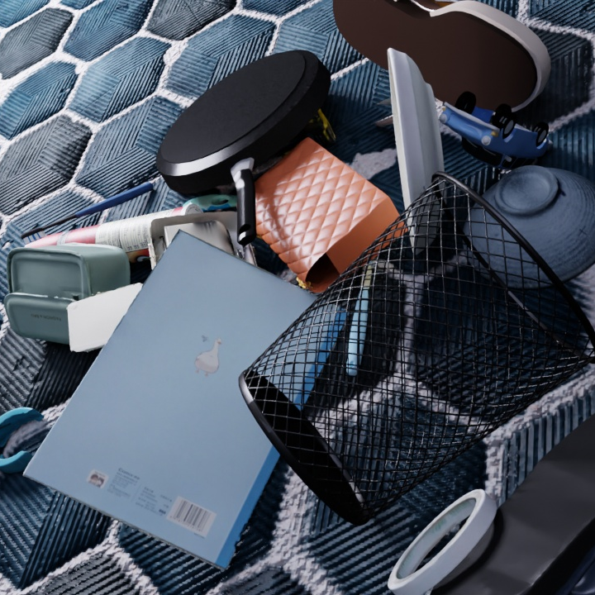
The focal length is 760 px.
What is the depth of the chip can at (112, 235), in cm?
85.4
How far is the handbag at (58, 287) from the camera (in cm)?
79.9
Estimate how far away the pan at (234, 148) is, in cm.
81.1
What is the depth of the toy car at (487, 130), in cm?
69.1
